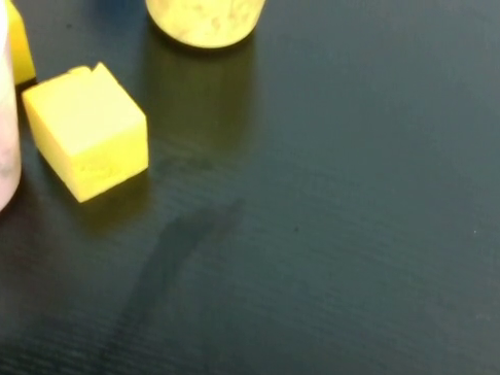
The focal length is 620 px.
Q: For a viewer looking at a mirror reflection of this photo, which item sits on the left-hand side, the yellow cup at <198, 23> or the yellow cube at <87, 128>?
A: the yellow cup
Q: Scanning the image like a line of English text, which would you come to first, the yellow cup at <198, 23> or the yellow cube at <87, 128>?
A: the yellow cube
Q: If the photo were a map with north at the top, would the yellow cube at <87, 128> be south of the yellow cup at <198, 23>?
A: yes
